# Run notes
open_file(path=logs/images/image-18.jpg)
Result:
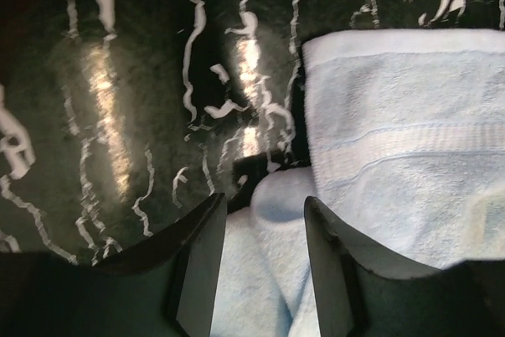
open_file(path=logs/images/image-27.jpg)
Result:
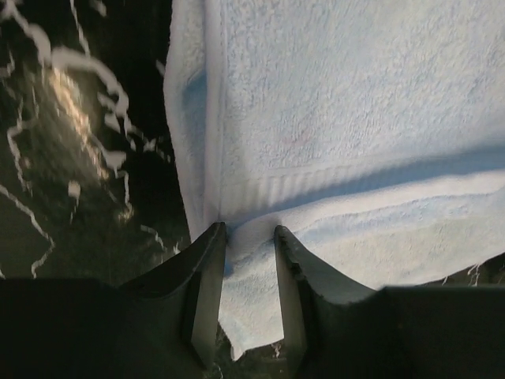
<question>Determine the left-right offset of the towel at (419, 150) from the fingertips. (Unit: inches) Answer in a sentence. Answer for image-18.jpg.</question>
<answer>In the left-right direction, the towel at (419, 150) is displaced from the claw by 4.2 in to the right.</answer>
